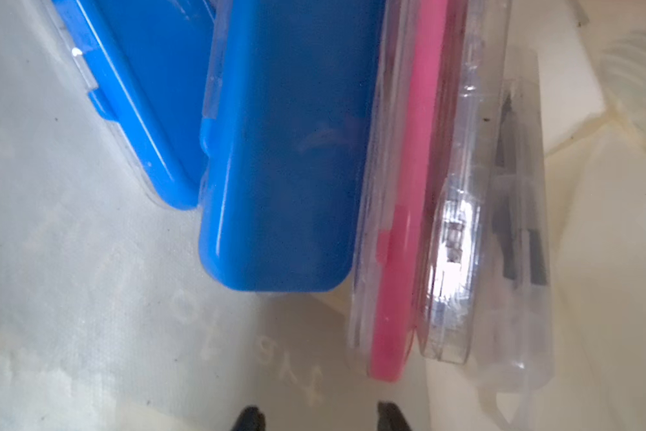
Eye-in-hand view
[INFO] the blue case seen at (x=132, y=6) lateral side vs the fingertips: Left.
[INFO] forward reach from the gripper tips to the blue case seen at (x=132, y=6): 7 cm.
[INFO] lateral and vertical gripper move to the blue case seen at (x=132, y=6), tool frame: Left by 5 cm, up by 7 cm.
